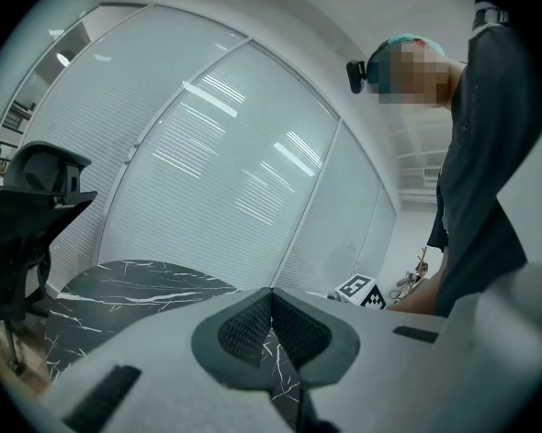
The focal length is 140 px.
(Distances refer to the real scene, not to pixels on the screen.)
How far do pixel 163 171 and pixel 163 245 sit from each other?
1.251ft

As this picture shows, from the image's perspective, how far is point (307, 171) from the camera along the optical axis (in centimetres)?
100.2

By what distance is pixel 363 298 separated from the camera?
6.94 inches

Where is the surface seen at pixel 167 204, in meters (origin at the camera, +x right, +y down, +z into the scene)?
(-0.522, -0.066, 0.606)

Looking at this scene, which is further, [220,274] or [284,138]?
[284,138]

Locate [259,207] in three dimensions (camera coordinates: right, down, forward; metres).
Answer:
(-0.071, -0.054, 0.847)

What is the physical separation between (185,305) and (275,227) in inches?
25.96

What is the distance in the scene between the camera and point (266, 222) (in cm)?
87.7

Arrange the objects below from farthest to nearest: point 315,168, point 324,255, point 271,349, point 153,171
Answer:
point 324,255, point 315,168, point 153,171, point 271,349

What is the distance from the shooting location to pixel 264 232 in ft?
2.863

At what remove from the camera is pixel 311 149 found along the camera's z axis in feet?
3.325

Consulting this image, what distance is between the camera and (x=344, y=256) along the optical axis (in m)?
1.330

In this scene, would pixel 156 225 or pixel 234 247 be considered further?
pixel 234 247

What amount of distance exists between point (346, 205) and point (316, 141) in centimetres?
66.1

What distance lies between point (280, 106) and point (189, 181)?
811 mm

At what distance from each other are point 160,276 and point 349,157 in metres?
1.702

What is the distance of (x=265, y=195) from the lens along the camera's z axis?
0.858 metres

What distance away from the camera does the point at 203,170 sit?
2.227ft

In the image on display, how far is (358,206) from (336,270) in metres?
0.722

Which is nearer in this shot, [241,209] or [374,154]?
[241,209]

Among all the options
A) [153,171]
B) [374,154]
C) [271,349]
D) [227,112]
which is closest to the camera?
[271,349]

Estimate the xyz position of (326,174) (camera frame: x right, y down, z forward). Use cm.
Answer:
(46.4, -35.2, 109.6)

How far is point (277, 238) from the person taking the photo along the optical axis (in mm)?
925
